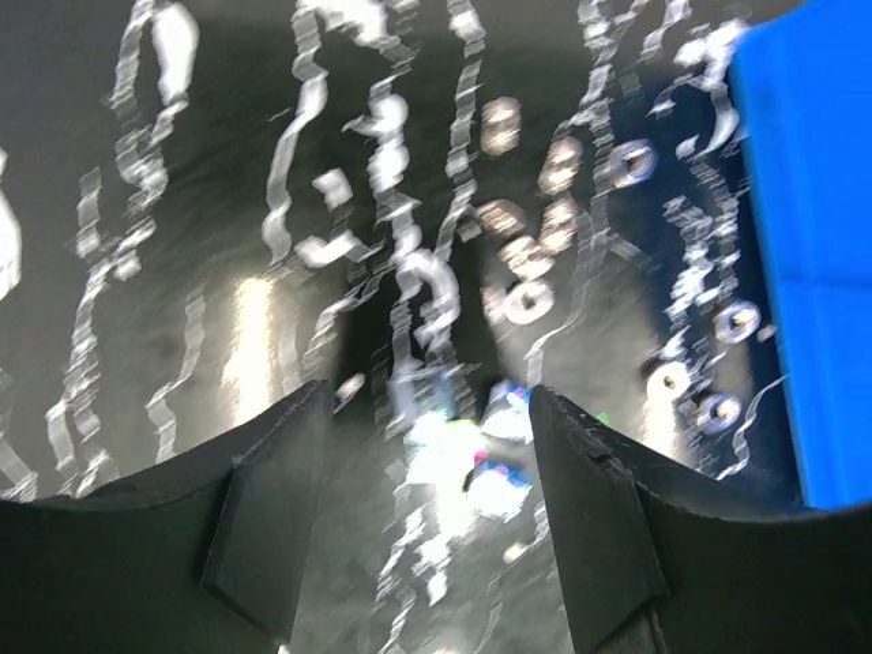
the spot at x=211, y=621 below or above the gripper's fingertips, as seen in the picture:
below
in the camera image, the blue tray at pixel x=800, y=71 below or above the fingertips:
above
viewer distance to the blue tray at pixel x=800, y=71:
155 millimetres
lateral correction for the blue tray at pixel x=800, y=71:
109 millimetres right
